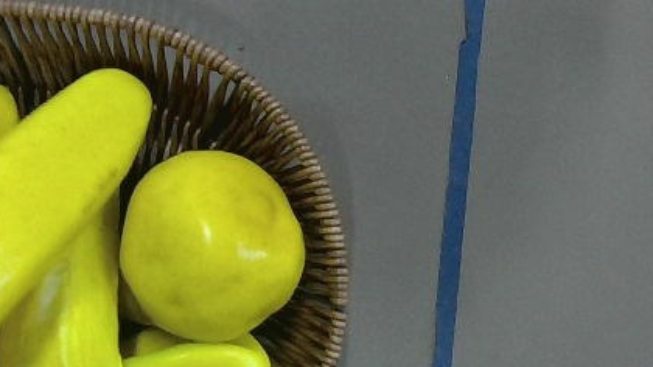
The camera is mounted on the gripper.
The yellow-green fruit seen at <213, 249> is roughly 7 cm across.
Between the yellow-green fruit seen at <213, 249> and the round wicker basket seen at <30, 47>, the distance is 13 cm.
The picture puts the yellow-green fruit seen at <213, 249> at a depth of 26 cm.
